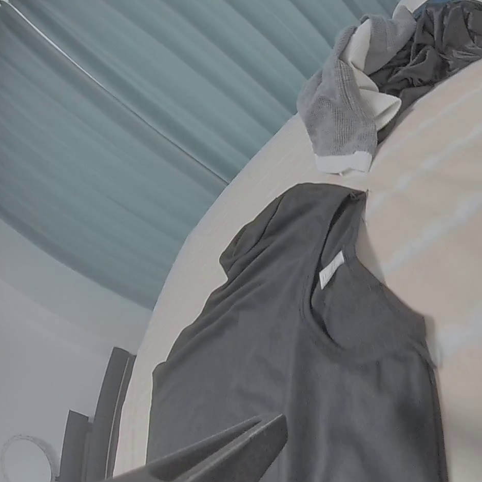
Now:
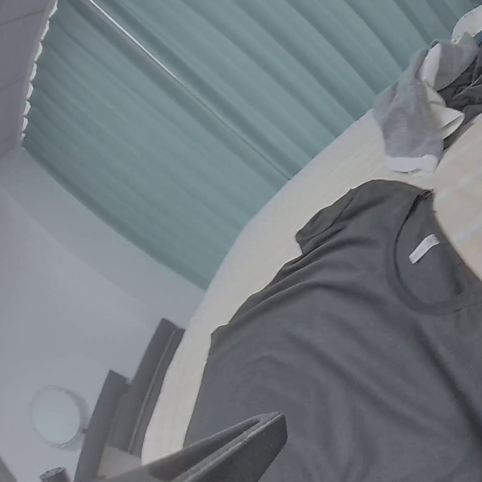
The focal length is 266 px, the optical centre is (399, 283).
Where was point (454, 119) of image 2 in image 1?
[389, 106]
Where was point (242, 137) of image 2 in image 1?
[176, 143]
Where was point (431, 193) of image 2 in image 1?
[362, 198]
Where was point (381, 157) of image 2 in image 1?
[311, 156]
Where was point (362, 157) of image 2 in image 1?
[294, 157]
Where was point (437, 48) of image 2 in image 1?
[367, 24]
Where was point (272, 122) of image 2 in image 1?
[207, 124]
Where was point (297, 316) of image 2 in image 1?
[227, 359]
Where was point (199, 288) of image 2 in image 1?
[147, 309]
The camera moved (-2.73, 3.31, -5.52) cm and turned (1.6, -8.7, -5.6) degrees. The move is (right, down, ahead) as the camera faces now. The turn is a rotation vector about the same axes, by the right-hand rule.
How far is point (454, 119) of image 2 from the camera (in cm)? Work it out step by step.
Same point in image 1: (389, 106)
Lens distortion: too large to triangulate
Depth by eye ≈ 34.9 cm
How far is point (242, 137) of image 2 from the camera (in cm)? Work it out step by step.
Same point in image 1: (176, 143)
Lens distortion: too large to triangulate
Depth by eye ≈ 141.5 cm
